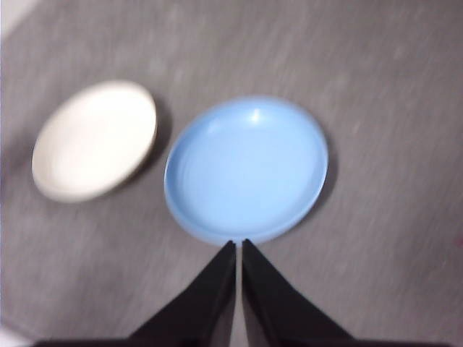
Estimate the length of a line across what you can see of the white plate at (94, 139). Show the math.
True size ≈ 20.0 cm
Edge pixels: (34, 181), (154, 102)
Size in the image = √((154 - 34)² + (181 - 102)²) = 144 px
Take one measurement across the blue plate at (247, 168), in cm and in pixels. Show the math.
True size ≈ 19.5 cm
Edge pixels: (164, 176), (328, 164)
Size in the image = √((328 - 164)² + (176 - 164)²) = 164 px
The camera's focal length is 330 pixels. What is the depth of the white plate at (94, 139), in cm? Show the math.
Depth = focal length × true size / size in the image = 330 × 20.0 / 144 = 45.8 cm
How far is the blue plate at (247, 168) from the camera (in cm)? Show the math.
Depth = focal length × true size / size in the image = 330 × 19.5 / 164 = 39.2 cm
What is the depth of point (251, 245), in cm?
11.6
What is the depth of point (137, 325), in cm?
35.5
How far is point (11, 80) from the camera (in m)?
0.641
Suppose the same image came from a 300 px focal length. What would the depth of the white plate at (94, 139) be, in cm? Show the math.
Depth = focal length × true size / size in the image = 300 × 20.0 / 144 = 41.7 cm
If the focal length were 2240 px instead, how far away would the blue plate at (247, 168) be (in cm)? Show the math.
Depth = focal length × true size / size in the image = 2240 × 19.5 / 164 = 266.3 cm
